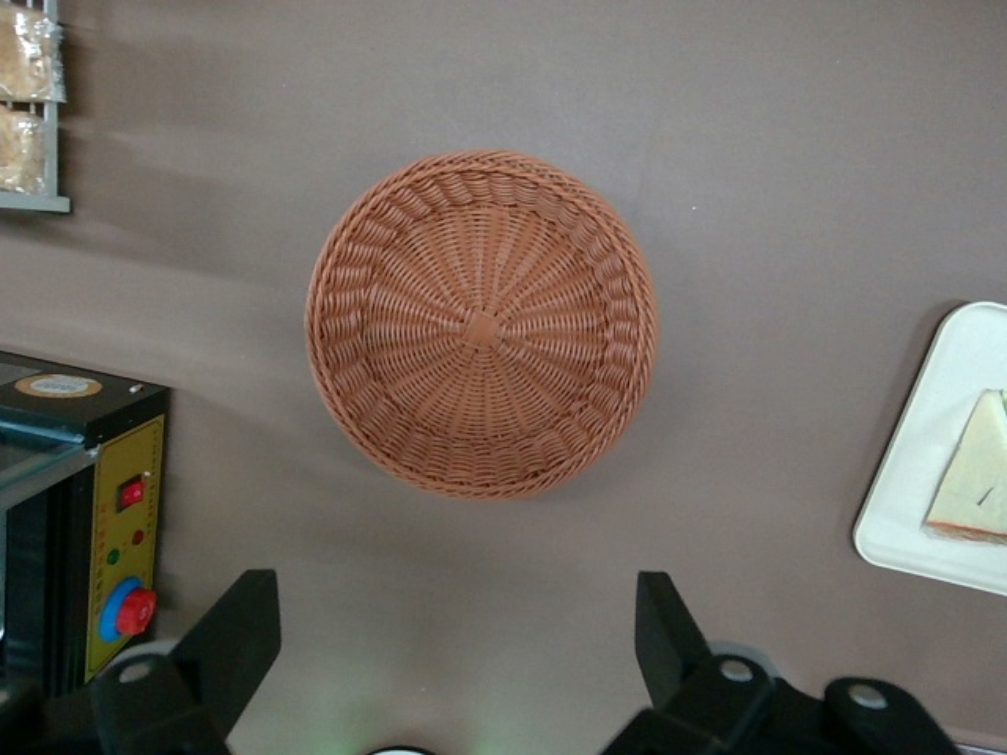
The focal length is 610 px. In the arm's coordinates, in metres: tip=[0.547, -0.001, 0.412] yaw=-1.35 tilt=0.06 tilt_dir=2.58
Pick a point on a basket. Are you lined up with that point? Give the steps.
Basket: pixel (480, 318)
Going straight down, the gripper lands at: (511, 351)
Gap right in the picture ≈ -0.027 m
Gap up in the picture ≈ 0.030 m
Picture right, in the arm's axes = (cos(yaw), sin(yaw)) = (cos(-1.35), sin(-1.35)) = (0.219, -0.976)
Picture up, in the arm's axes = (-sin(yaw), cos(yaw)) = (0.976, 0.219)
Move = gap right × picture right + gap up × picture up = -0.027 × (0.219, -0.976) + 0.030 × (0.976, 0.219) = (0.023, 0.033) m
Target = tip + move = (0.547, -0.001) + (0.023, 0.033) = (0.570, 0.032) m
Distance to move = √(0.023² + 0.033²) = 0.040 m
Lined up (within 0.02 m)? 0.040 ≥ 0.02, so no
